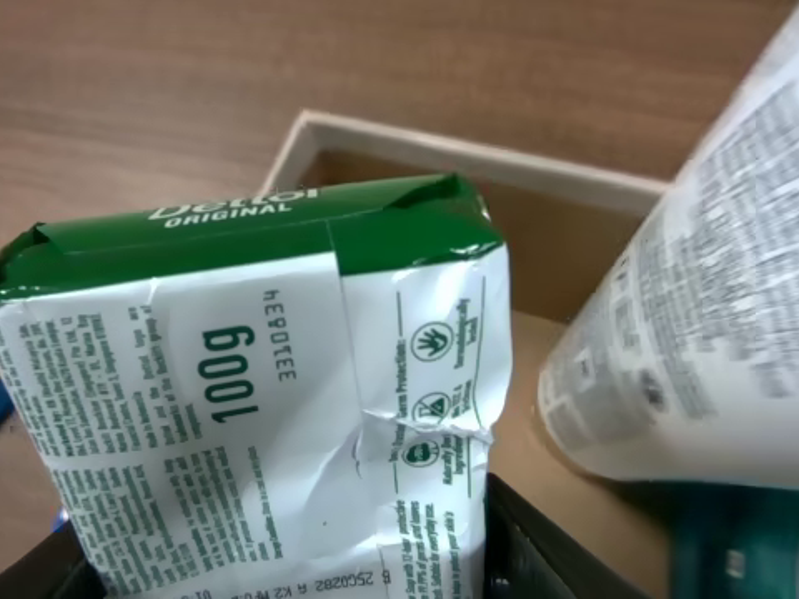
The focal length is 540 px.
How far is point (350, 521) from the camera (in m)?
0.066
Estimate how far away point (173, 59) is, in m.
0.319
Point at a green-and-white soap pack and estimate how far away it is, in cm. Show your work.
Location: (265, 383)
Endpoints: (7, 387), (508, 387)
Span in the image = 508 - 7 = 501 px
True span: about 5.4 cm
Depth = focal length * true span / span in the image = 540 * 5.4 / 501 = 5.8 cm
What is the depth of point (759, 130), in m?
0.072
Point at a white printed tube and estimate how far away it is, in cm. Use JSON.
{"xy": [696, 283], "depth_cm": 8.3}
